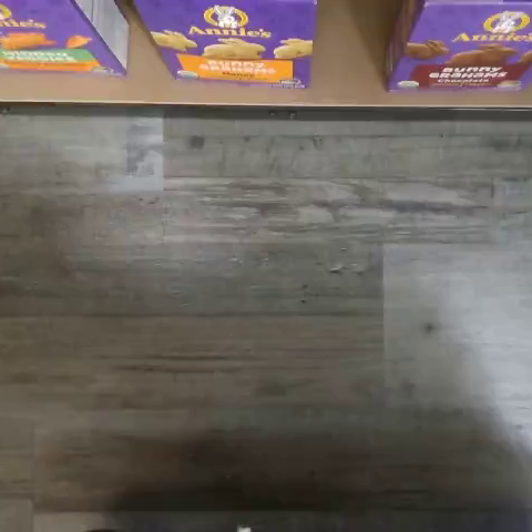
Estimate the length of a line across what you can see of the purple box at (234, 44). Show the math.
True size ≈ 13.4 cm
Edge pixels: (157, 44), (311, 44)
Size in the image = 311 - 157 = 154 px
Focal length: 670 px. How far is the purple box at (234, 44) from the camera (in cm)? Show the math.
Distance = focal length * true size / size in the image = 670 * 13.4 / 154 = 58.3 cm
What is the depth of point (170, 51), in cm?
59.9
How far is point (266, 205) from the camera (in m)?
0.750
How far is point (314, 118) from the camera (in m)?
0.756
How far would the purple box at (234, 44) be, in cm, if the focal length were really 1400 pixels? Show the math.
Distance = focal length * true size / size in the image = 1400 * 13.4 / 154 = 121.8 cm
